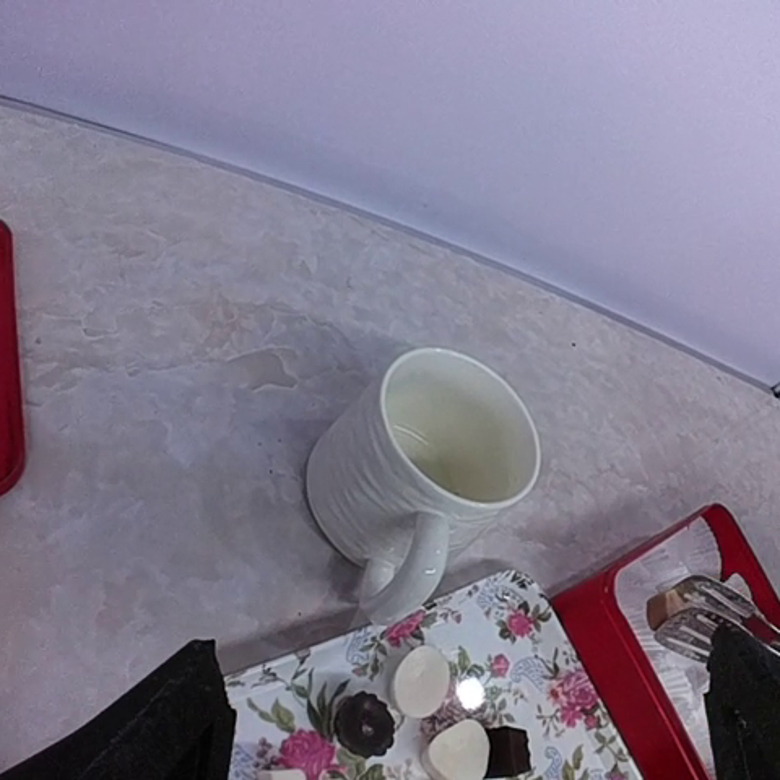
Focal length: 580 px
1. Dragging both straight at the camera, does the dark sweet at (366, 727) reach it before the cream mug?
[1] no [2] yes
[2]
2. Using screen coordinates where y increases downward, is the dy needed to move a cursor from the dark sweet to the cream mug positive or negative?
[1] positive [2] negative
[2]
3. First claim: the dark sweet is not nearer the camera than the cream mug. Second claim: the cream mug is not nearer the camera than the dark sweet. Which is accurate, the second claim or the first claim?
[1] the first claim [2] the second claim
[2]
